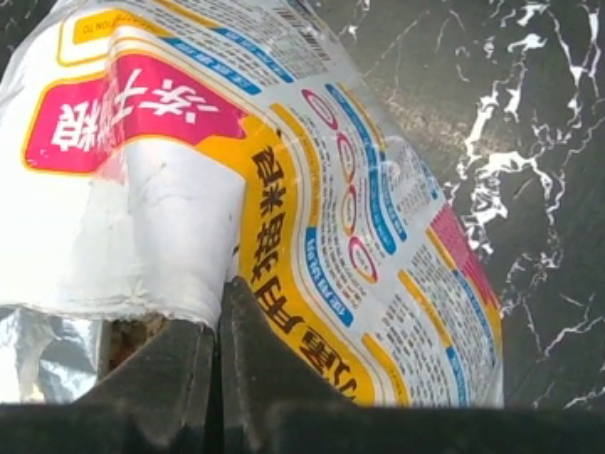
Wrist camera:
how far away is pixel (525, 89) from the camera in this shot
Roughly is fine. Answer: I'd estimate 44 centimeters.
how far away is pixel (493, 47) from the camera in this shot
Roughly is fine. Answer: I'd estimate 44 centimeters.
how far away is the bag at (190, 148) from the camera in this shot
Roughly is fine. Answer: I'd estimate 15 centimeters.
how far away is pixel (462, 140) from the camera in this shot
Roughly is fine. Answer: I'd estimate 44 centimeters.
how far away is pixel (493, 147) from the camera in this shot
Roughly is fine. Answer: I'd estimate 44 centimeters.
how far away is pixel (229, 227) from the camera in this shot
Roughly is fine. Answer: I'd estimate 14 centimeters.
